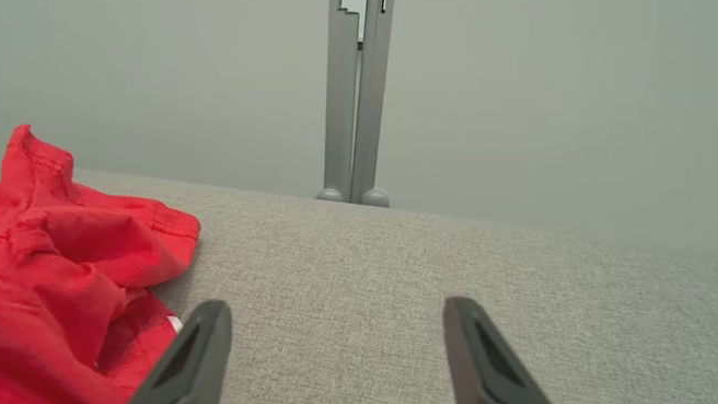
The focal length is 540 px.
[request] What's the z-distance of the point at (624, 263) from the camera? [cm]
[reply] 36.7 cm.
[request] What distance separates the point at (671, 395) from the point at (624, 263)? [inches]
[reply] 5.0 in.
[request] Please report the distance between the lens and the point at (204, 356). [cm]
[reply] 8.9 cm.
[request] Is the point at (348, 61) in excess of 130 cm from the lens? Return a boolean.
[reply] False
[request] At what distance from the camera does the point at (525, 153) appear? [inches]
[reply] 26.8 in.
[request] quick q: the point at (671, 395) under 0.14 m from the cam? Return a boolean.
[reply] False
